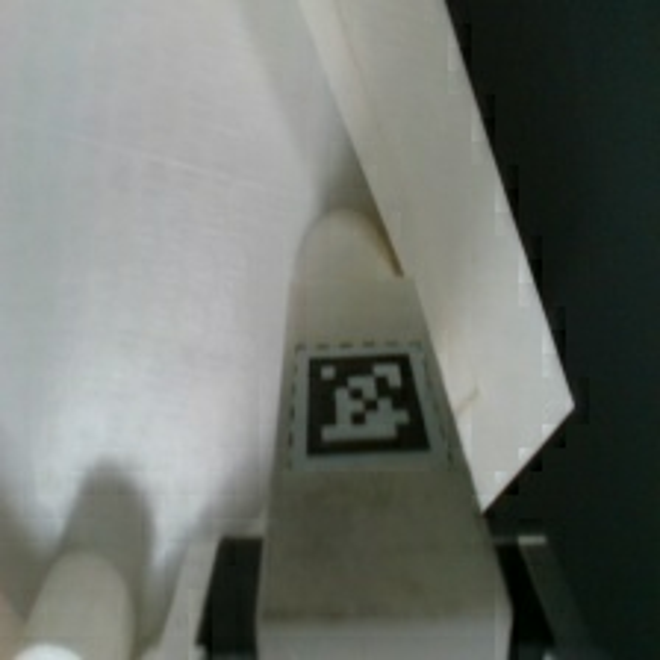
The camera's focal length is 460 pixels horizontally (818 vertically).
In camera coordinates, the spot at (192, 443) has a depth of 6.2 inches.
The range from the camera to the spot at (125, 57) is 5.1 inches.
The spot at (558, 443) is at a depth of 6.6 inches.
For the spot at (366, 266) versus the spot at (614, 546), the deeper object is the spot at (614, 546).
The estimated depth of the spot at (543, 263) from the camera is 5.9 inches.
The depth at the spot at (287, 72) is 5.2 inches.
